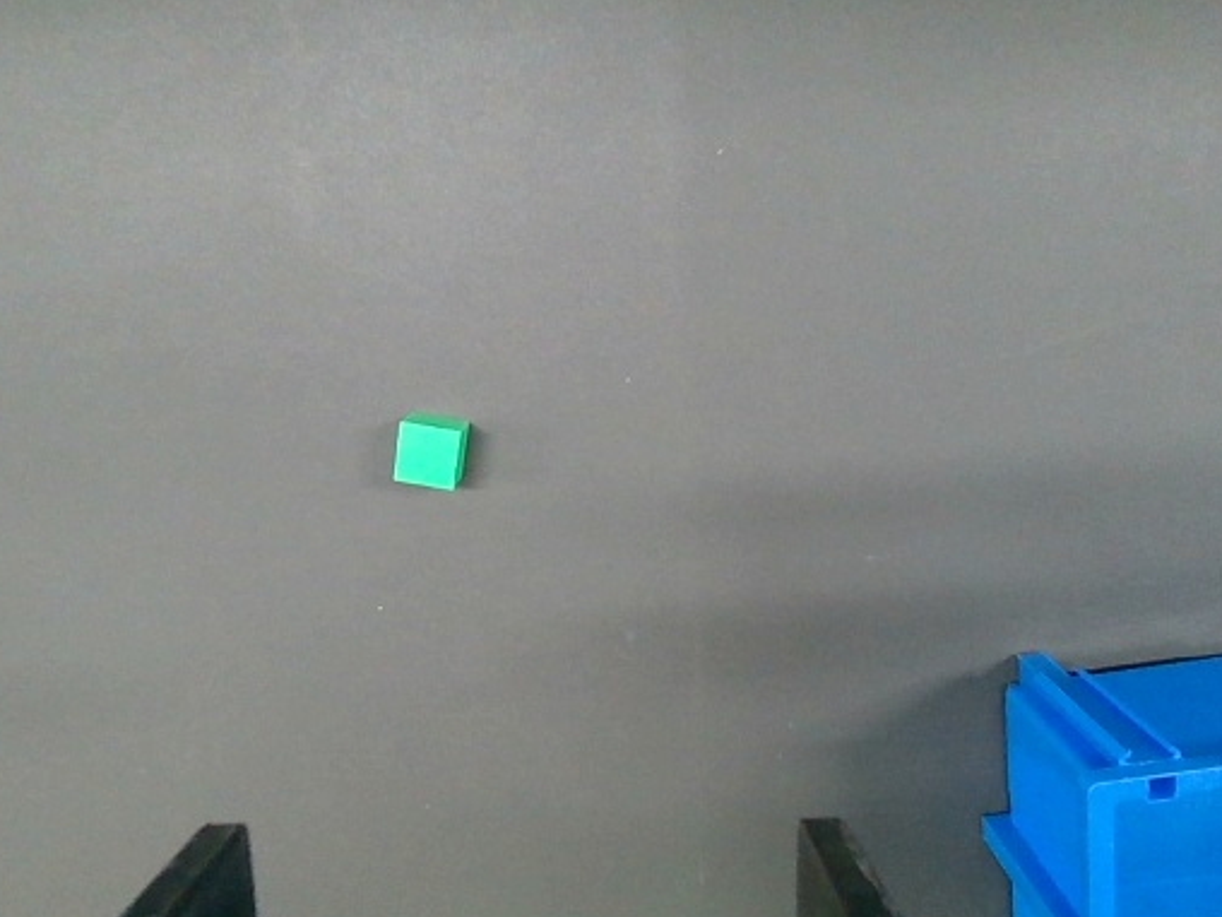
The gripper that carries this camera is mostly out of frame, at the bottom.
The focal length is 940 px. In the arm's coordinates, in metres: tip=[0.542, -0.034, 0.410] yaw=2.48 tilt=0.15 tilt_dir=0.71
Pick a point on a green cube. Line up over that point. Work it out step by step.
Green cube: pixel (431, 441)
Where the gripper would land: (590, 470)
Offset right in the picture ≈ -0.089 m
Offset up in the picture ≈ 0.023 m
Picture right, in the arm's axes = (cos(yaw), sin(yaw)) = (cos(2.48), sin(2.48)) = (-0.789, 0.614)
Picture up, in the arm's axes = (-sin(yaw), cos(yaw)) = (-0.614, -0.789)
Move = offset right × picture right + offset up × picture up = -0.089 × (-0.789, 0.614) + 0.023 × (-0.614, -0.789) = (0.056, -0.073) m
New position = tip + move = (0.542, -0.034) + (0.056, -0.073) = (0.598, -0.107) m
Distance to move = √(0.056² + (-0.073)²) = 0.092 m
Lined up already (within 0.02 m)? 0.092 ≥ 0.02, so no
